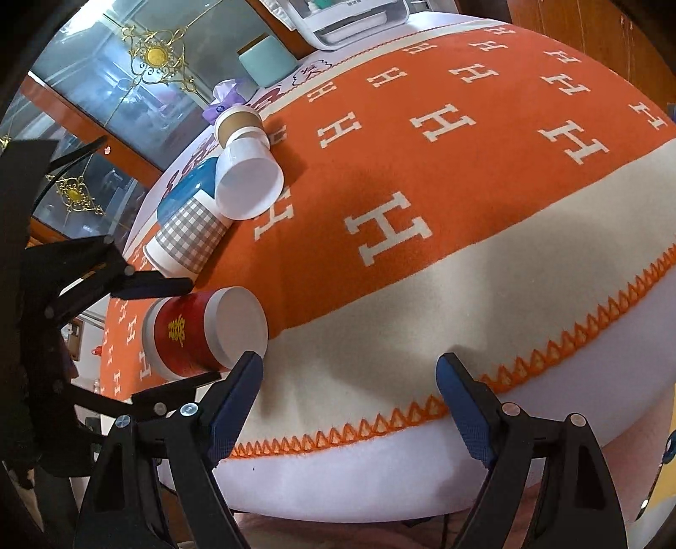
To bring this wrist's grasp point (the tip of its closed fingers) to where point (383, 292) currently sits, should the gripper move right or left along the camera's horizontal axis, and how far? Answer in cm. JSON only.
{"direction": "right", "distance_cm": 1.9}

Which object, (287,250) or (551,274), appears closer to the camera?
(551,274)

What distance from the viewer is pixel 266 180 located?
8.37 inches

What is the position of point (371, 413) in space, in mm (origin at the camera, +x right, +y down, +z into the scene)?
(12, 66, 127)

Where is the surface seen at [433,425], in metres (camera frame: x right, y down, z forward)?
(0.042, 0.068, 0.111)

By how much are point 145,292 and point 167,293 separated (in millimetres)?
16

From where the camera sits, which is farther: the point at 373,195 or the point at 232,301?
the point at 373,195

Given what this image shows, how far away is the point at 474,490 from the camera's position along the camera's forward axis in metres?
0.088

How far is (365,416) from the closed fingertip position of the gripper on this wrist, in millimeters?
33

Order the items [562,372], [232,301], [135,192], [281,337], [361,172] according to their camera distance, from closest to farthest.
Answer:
[562,372] → [232,301] → [281,337] → [361,172] → [135,192]

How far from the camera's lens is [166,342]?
0.137 meters

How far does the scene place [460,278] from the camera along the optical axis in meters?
0.132

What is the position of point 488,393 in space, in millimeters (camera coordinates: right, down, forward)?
(51, 38, 79)

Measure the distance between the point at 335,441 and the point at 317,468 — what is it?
2.3 centimetres

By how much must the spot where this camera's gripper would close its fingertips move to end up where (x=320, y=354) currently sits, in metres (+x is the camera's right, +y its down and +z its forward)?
(-0.018, 0.003, 0.024)

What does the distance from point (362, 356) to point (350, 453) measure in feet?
0.188

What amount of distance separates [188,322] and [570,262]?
0.225 m

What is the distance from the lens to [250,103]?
47.9 cm

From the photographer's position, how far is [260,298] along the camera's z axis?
0.193 m

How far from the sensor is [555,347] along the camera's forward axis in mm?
96

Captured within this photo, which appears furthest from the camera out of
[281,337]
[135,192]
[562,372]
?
[135,192]

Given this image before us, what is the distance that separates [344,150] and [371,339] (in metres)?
0.175

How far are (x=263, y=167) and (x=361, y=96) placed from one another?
16.0 centimetres

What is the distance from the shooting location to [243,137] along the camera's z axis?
23.8cm

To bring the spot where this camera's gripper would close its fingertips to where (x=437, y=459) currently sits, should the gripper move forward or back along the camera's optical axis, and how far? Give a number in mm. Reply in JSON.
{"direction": "back", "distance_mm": 26}

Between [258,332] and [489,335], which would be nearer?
[489,335]

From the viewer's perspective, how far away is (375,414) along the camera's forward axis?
0.413ft
